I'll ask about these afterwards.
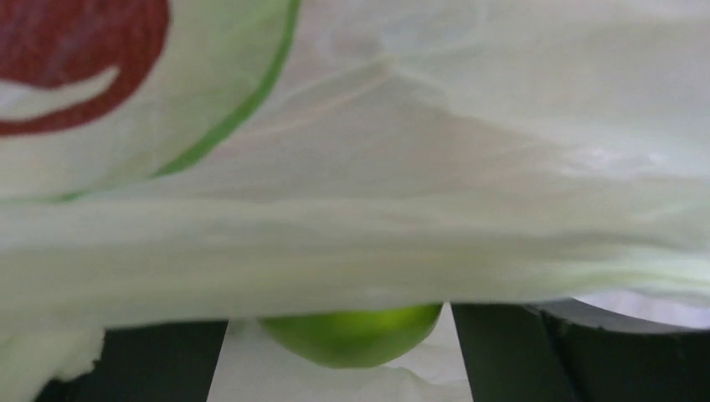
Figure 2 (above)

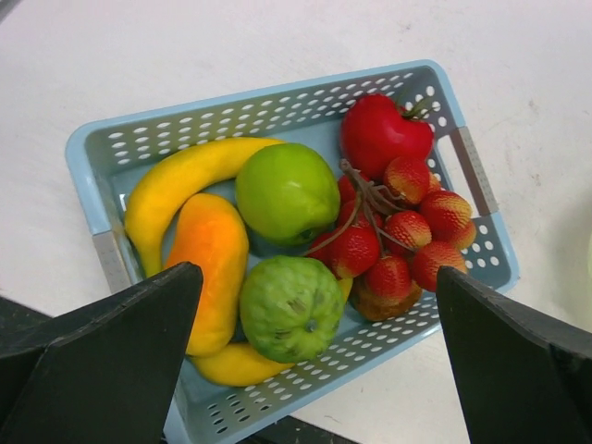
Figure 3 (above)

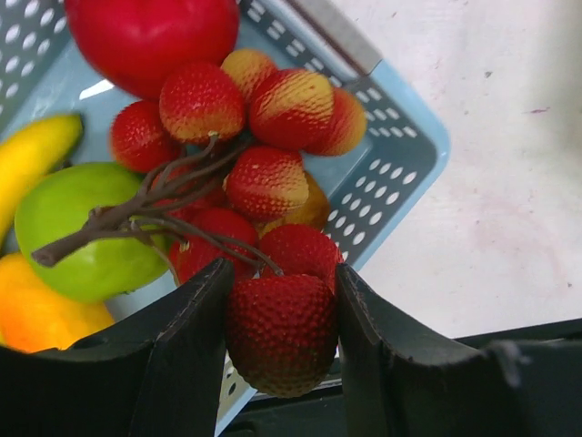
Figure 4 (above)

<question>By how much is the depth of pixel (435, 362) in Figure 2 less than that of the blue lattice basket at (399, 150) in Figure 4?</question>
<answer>4.2 centimetres</answer>
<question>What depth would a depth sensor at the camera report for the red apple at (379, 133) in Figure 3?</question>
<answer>32.6 centimetres</answer>
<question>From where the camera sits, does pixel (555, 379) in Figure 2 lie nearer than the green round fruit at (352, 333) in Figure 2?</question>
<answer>yes</answer>
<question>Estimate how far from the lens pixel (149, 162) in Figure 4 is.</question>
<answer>20.3 centimetres</answer>
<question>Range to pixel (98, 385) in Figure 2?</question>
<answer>6.6 centimetres</answer>
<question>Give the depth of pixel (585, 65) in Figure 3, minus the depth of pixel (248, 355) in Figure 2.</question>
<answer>37.8 centimetres</answer>
